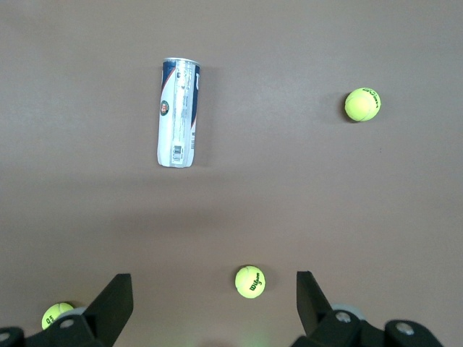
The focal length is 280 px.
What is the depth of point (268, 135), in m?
0.612
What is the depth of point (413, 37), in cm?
57.1
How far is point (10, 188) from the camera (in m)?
0.642
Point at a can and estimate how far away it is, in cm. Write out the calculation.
Location: (181, 72)
Opposite edges: (174, 166), (181, 59)
Size in the image = sqrt((181 - 174)^2 + (166 - 59)^2) = 107 px
Physical size: about 21.1 cm
Distance = focal length * physical size / size in the image = 280 * 21.1 / 107 = 55.2 cm
